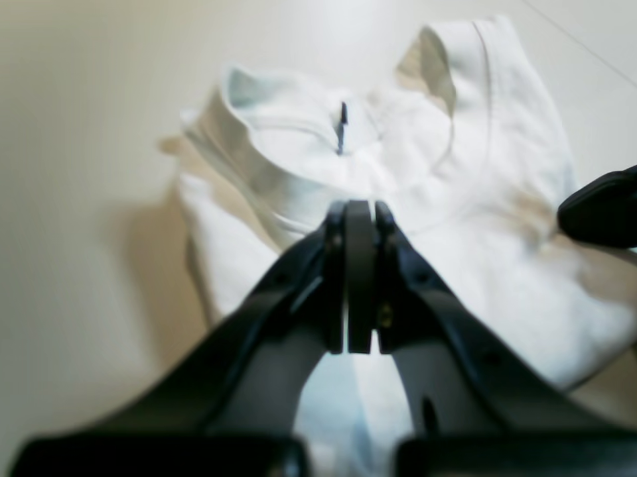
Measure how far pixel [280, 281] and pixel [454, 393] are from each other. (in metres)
0.046 metres
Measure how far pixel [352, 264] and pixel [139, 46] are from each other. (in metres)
0.304 metres
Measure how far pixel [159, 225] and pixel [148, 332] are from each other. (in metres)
0.065 metres
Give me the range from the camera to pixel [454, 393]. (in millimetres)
61 millimetres
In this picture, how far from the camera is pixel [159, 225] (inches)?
9.1 inches
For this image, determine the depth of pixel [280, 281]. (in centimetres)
8.9 centimetres
